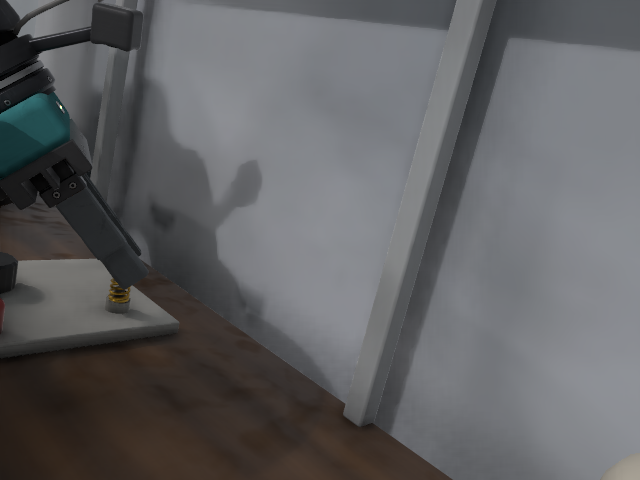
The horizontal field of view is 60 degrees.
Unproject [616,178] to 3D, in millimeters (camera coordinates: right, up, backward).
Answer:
(154, 32, -288)

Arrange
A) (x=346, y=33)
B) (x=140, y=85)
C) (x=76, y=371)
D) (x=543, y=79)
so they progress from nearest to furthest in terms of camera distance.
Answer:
(x=543, y=79) < (x=76, y=371) < (x=346, y=33) < (x=140, y=85)

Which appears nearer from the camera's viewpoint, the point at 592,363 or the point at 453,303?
the point at 592,363

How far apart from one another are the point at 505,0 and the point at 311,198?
19.1cm

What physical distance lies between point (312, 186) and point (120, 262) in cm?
15.2

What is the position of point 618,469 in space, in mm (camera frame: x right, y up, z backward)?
(55, -42, -101)

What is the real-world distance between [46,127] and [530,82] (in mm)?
273

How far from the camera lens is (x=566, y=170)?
304mm

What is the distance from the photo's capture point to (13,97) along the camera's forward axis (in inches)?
12.41

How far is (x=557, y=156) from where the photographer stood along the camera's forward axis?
12.10 inches

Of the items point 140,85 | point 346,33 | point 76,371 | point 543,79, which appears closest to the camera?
point 543,79

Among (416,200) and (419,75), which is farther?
(419,75)

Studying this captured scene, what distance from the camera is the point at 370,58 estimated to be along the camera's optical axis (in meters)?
0.393

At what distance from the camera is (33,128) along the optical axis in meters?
0.302

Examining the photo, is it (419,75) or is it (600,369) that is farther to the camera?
(419,75)

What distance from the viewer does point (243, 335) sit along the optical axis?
44.0cm

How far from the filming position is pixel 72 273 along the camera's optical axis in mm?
453

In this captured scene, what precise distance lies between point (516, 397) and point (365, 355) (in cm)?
9.1

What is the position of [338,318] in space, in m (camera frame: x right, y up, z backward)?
(0.014, -0.059, -0.414)

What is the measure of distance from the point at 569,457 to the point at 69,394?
279 millimetres

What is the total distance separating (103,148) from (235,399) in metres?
0.358

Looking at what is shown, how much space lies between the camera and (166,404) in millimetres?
322

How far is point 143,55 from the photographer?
1.948 feet
